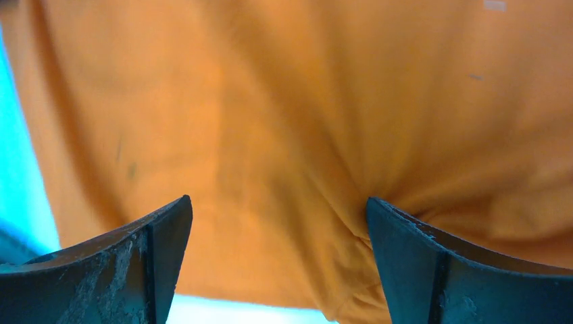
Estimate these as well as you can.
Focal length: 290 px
**Measured only along the gripper's pointing direction, how far away from the fingertips is the orange cloth at (283, 108)? Report lengths in metres. Reply in plain English.**
Approximately 0.052 m.

**What's the sideways correction so the jaws line up with the orange cloth at (283, 108)? Report lengths in metres. Reply in plain English.**
0.002 m to the right, roughly.

